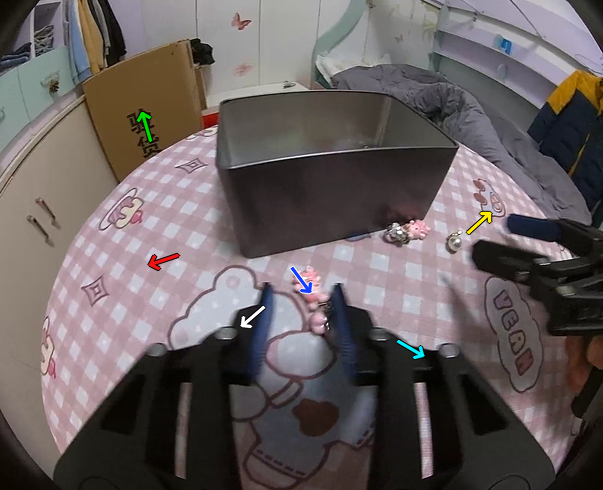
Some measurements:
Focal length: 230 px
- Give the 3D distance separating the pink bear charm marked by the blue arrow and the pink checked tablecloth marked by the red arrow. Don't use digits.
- Four inches
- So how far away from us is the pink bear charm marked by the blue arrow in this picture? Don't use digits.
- Five inches
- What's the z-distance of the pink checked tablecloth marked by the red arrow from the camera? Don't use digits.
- Five inches
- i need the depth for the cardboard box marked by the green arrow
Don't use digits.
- Twenty-five inches
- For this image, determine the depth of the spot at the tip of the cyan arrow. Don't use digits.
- Three inches
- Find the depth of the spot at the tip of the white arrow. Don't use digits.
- Three inches
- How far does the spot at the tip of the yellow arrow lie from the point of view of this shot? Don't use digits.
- Seven inches
